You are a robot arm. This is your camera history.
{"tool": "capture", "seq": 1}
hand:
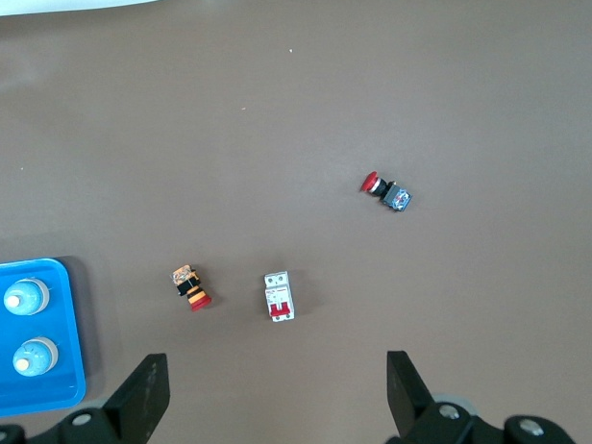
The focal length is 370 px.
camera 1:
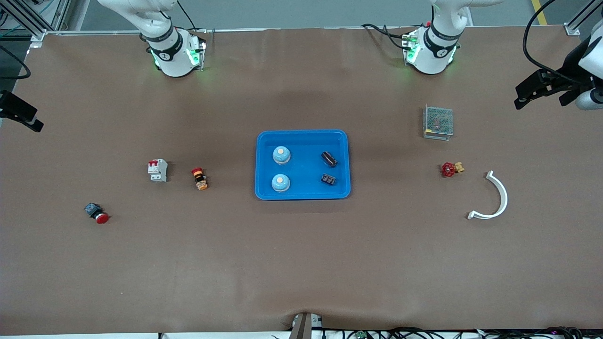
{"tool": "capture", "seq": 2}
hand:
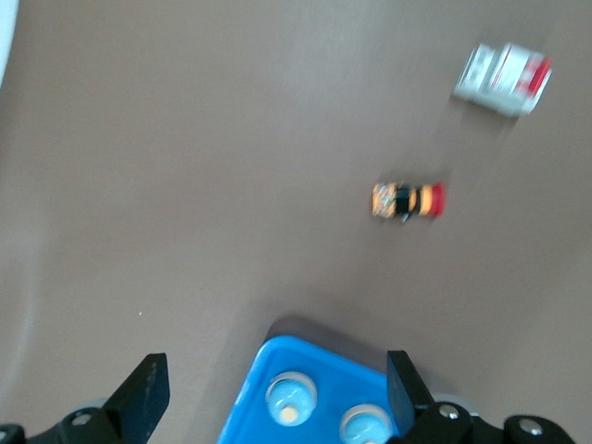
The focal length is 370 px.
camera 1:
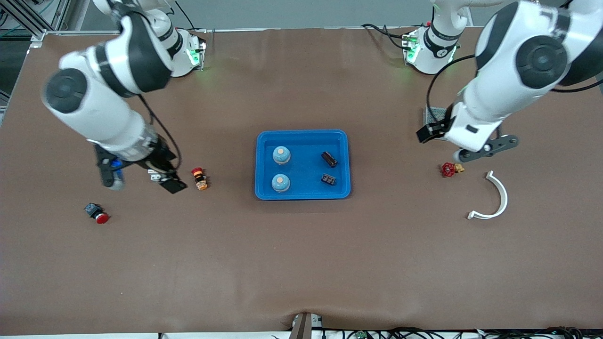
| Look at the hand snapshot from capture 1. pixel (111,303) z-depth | 66 centimeters |
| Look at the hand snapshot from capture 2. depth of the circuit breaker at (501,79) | 35 centimeters |
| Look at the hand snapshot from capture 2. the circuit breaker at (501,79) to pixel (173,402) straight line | 55 centimeters |
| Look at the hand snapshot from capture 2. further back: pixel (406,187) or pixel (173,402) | pixel (173,402) |
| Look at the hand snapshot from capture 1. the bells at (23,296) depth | 62 centimeters |
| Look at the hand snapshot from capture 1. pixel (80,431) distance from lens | 10 centimeters |
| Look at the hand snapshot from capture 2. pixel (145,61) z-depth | 43 centimeters |
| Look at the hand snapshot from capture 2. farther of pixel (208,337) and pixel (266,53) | pixel (208,337) |
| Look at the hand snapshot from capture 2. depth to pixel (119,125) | 45 centimeters |
